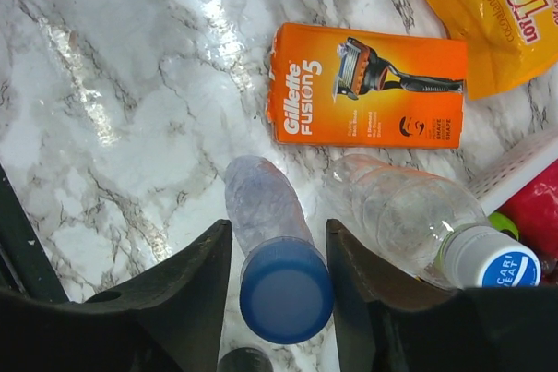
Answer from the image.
If something struck the yellow-orange bag at (511, 22) on its left as seen in the photo, would the yellow-orange bag at (511, 22) move toward the edge or the middle of the frame? Answer: the edge
To hide the part of the yellow-orange bag at (511, 22), which half of the photo should you cover, the left or right? Answer: right
